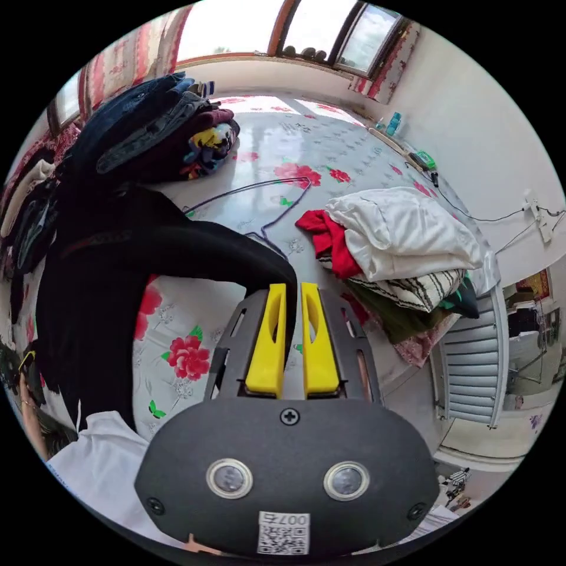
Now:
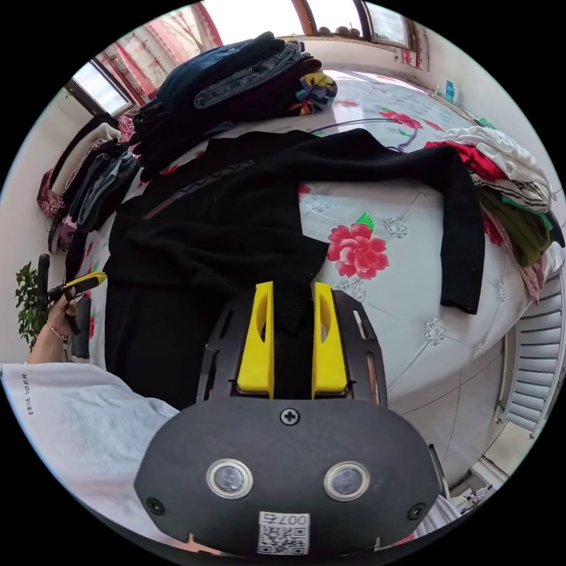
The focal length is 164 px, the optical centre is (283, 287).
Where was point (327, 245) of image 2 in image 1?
[168, 355]
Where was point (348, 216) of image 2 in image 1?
[184, 328]
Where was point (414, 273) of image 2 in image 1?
hidden
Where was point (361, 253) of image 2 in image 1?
[190, 361]
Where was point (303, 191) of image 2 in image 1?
[157, 301]
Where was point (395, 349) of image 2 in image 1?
hidden
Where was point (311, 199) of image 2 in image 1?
[161, 310]
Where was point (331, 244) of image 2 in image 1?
[171, 353]
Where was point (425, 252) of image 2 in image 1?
hidden
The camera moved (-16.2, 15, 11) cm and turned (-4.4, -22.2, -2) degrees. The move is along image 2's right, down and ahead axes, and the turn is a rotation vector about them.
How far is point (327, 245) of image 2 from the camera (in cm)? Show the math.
Match in image 1: (168, 355)
Lens distortion: too large to triangulate
Estimated depth ≈ 20.3 cm
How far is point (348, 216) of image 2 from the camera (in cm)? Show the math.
Match in image 1: (184, 328)
Lens distortion: too large to triangulate
Estimated depth ≈ 21.2 cm
